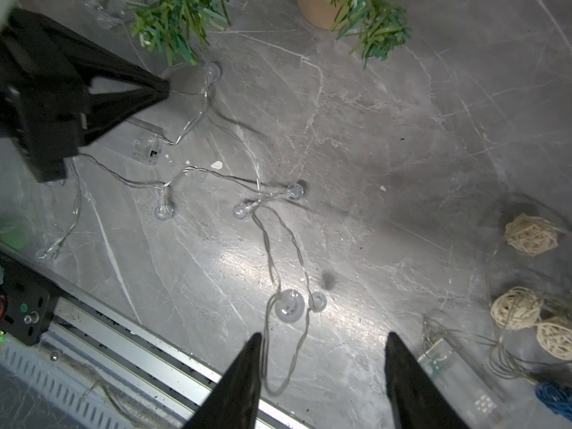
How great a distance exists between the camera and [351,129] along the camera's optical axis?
0.229 meters

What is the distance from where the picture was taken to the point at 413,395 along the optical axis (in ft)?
0.201

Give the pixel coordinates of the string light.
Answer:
(289, 305)

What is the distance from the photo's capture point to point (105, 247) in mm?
319

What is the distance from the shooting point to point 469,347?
198mm

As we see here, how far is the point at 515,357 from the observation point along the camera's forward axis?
0.187 meters

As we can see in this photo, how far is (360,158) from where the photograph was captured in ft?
0.742

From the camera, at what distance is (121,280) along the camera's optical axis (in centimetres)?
31.2

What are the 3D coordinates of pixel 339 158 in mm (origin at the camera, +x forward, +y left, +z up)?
(233, -55, 52)

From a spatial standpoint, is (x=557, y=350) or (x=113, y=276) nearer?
(x=557, y=350)

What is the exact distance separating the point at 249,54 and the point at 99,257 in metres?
0.283

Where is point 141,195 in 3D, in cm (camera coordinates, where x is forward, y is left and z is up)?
(30.4, 16.5, 2.1)

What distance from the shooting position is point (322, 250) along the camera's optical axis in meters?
0.238

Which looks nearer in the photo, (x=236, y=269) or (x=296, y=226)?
(x=296, y=226)

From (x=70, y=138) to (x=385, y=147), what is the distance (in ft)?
0.754

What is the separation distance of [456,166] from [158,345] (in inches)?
14.12

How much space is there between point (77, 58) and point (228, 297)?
0.215 m

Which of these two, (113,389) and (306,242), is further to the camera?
(113,389)
